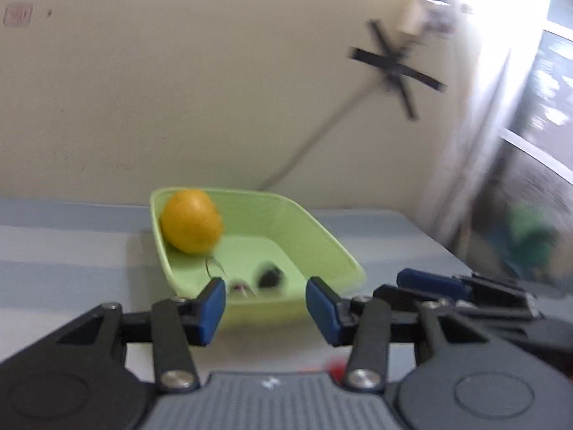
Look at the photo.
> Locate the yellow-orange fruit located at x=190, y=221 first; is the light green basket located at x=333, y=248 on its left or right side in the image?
Right
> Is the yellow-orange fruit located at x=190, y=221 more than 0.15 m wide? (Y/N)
N
